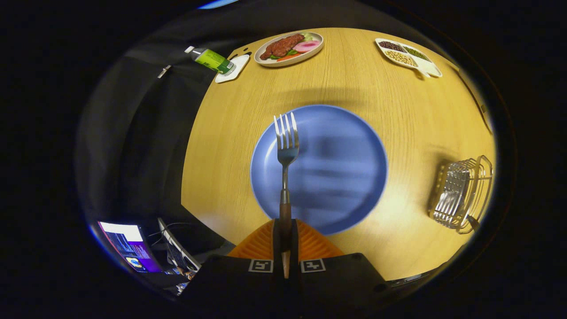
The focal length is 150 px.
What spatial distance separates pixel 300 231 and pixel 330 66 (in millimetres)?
332

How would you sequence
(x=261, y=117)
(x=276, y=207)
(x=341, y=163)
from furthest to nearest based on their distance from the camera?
(x=261, y=117)
(x=276, y=207)
(x=341, y=163)

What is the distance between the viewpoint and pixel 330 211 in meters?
0.199

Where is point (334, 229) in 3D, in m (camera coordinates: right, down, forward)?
(0.068, 0.105, 0.181)

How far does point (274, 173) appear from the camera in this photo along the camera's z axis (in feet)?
0.802

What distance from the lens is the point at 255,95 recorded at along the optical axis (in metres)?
0.301

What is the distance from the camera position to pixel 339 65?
0.709ft

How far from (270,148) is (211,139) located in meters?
0.212

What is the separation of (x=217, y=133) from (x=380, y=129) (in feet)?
1.203

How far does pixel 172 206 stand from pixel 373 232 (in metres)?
1.016

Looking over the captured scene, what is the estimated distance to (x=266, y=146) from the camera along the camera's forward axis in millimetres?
243

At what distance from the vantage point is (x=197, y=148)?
38.3 centimetres

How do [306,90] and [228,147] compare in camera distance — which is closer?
[306,90]

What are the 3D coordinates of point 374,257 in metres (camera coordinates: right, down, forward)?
(0.142, 0.171, 0.157)

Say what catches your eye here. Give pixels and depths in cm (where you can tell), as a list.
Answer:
- blue plate [345, 173]: 19.8 cm
- green bottle [211, 60]
- wire cutlery holder [460, 195]
- lit screen [131, 245]
- metal fork [286, 145]

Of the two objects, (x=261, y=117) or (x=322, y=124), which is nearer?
(x=322, y=124)

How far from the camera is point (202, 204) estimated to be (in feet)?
1.152

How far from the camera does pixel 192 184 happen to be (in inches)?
15.03
